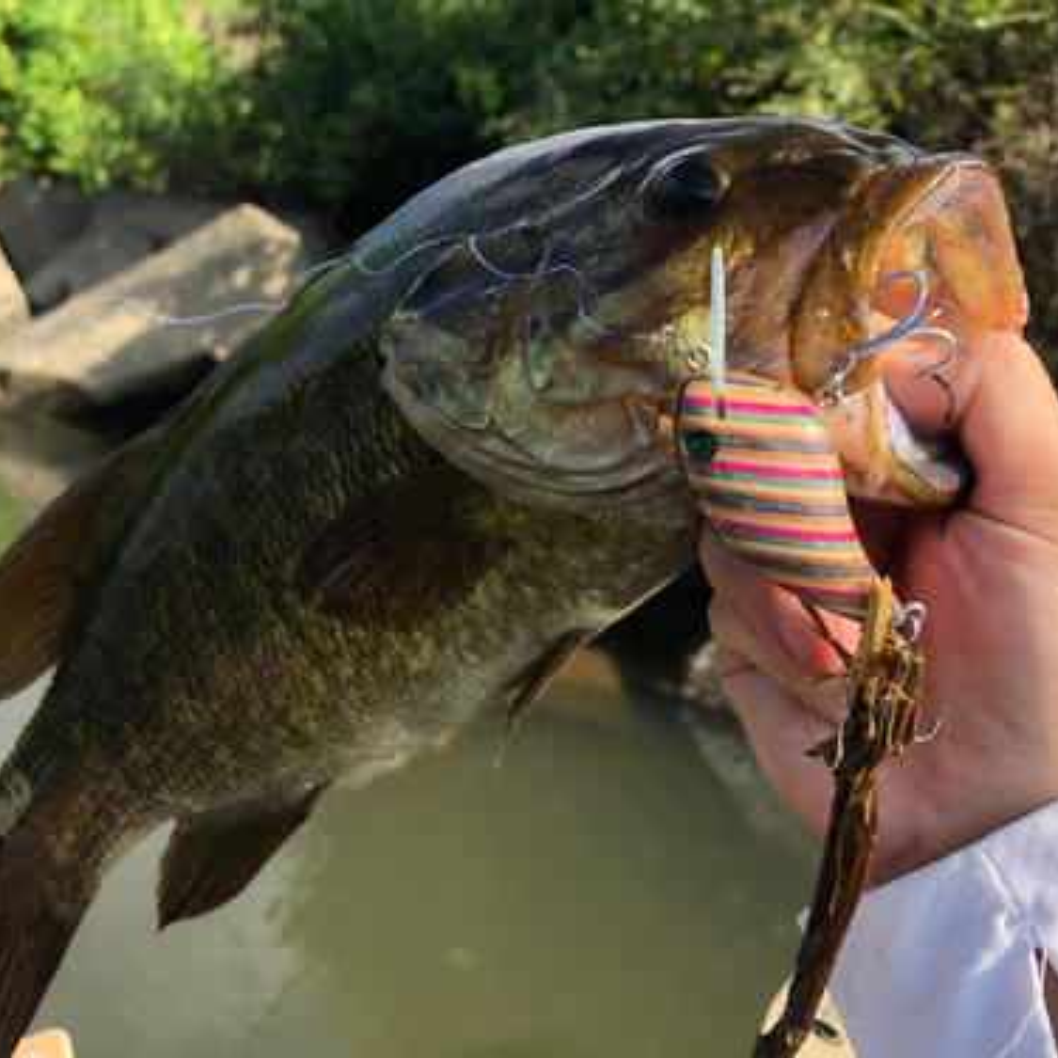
Q: What distance is the fishing lure at (774, 481) from the camera at?
Options: 23.0 cm | 10.5 cm | 34.0 cm | 15.5 cm
A: 23.0 cm
